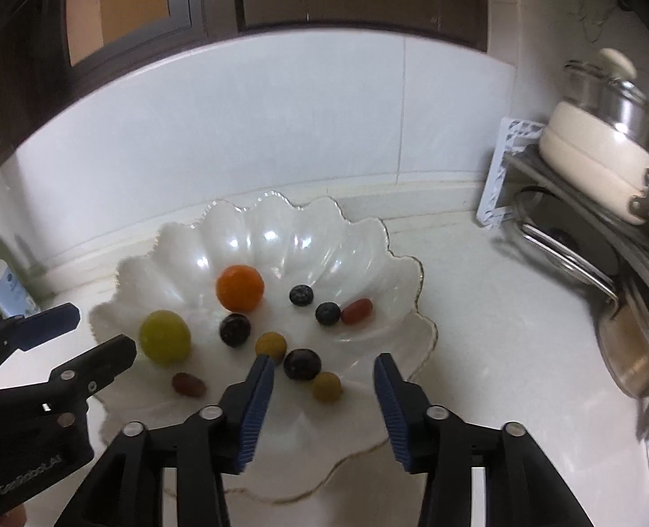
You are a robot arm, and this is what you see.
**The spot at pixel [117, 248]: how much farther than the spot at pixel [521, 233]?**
67 millimeters

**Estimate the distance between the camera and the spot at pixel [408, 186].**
351 millimeters

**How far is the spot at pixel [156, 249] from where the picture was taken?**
253 millimeters

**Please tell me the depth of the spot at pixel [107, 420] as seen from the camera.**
120 millimeters

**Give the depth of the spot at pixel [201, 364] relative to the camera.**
213 millimeters

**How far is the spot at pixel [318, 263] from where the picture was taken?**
276 millimeters

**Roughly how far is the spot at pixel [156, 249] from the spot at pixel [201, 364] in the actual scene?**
131 millimeters

